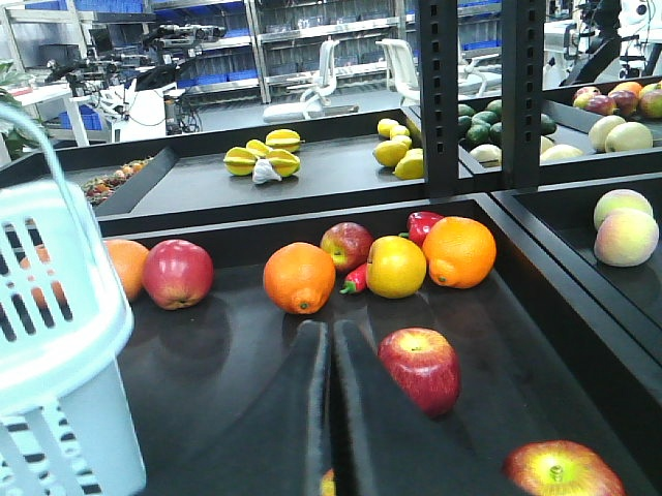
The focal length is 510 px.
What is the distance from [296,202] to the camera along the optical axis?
899 millimetres

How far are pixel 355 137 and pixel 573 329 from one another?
1138 millimetres

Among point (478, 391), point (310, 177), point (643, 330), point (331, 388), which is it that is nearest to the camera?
point (331, 388)

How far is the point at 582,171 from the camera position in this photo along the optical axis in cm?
87.8

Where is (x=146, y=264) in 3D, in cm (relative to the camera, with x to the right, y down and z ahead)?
(-25.9, 4.3, 70.2)

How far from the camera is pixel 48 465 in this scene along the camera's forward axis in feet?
0.945

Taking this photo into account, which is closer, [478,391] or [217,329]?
[478,391]

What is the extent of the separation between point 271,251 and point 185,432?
14.47 inches

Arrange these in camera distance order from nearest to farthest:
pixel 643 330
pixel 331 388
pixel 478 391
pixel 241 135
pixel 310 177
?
pixel 331 388, pixel 643 330, pixel 478 391, pixel 310 177, pixel 241 135

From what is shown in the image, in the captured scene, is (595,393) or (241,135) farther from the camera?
(241,135)

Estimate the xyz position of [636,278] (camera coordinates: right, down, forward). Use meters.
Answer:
(0.382, 0.057, 0.652)

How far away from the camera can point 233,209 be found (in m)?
0.900

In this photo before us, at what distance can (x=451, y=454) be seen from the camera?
0.223ft

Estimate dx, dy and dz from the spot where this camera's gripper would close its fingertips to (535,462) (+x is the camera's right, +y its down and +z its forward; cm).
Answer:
(12.6, 11.4, 20.4)

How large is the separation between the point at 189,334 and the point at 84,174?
1.071 meters

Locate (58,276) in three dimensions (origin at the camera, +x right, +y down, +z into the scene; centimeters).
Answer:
(-23.4, 3.7, 43.3)

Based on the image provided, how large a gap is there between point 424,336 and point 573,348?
0.149 meters

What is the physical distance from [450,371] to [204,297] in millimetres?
421

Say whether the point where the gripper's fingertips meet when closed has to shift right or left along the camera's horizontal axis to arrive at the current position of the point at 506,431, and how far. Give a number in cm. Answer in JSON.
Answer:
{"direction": "right", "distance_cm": 15.0}

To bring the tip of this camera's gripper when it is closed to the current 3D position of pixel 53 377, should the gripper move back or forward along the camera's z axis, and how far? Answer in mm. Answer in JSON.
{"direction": "forward", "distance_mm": 145}

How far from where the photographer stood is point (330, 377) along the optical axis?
102 mm

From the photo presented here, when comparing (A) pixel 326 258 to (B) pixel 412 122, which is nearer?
(A) pixel 326 258

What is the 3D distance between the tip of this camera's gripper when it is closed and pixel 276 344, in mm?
512

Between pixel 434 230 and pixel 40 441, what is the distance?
0.506 m

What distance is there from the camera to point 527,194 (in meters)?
0.781

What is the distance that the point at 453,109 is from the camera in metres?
0.777

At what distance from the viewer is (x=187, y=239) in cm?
80.5
